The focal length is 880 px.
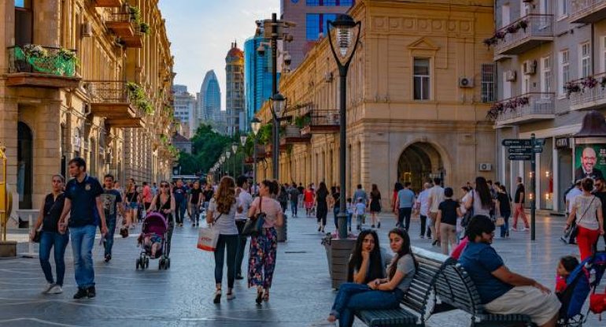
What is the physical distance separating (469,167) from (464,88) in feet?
13.6

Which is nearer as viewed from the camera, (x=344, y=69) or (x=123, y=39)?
(x=344, y=69)

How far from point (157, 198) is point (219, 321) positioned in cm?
646

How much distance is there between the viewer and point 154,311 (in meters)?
10.7

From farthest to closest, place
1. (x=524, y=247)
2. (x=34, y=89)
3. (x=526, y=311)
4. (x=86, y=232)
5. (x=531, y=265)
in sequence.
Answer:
(x=34, y=89) > (x=524, y=247) > (x=531, y=265) > (x=86, y=232) > (x=526, y=311)

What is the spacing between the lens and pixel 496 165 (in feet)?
150

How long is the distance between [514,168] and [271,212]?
104 ft

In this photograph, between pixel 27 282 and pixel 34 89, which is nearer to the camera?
pixel 27 282

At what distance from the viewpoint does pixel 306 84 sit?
68.9 metres

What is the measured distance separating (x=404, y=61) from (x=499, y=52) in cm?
589

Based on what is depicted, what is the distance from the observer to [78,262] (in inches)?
463

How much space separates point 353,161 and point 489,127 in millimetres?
7530

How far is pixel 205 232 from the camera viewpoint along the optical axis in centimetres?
1214

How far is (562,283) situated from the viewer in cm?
850

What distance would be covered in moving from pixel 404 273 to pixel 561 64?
29.9 m

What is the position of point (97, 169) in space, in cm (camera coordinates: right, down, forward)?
(-883, 24, 3797)

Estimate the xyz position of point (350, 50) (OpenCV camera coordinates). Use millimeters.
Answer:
(775, -1845, 14352)

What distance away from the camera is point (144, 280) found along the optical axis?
46.3ft

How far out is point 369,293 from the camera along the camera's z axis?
830cm

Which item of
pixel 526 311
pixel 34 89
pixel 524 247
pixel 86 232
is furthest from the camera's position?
pixel 34 89

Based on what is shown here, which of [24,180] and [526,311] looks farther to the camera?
[24,180]

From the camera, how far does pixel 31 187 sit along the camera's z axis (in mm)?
28156

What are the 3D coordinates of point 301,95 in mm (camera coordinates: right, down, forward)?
(-96, -5518, 71875)
